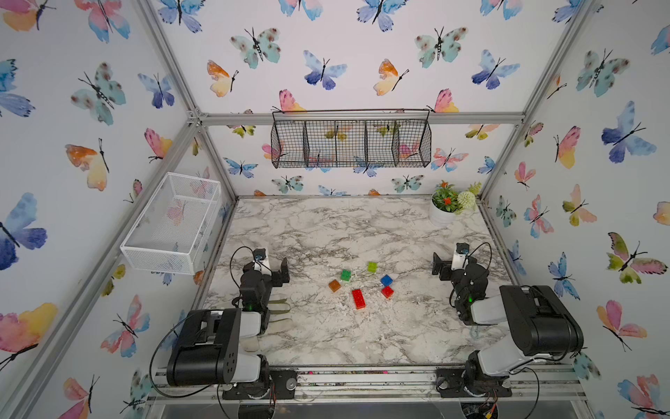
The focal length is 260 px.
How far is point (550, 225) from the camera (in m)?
0.87
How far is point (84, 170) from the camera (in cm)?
58.7
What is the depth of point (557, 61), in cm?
79.9
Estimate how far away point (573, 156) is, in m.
0.77
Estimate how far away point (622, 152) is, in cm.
63.1
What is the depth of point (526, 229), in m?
0.98
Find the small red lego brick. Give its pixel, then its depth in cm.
(387, 291), 92.2 cm
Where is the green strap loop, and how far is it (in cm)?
(277, 301), 91.0 cm
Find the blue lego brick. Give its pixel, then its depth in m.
(385, 280), 0.952 m
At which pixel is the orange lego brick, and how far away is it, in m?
(334, 285), 0.937 m
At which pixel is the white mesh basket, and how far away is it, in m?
(176, 223), 0.880 m
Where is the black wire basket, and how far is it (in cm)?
(382, 136), 100.4 cm
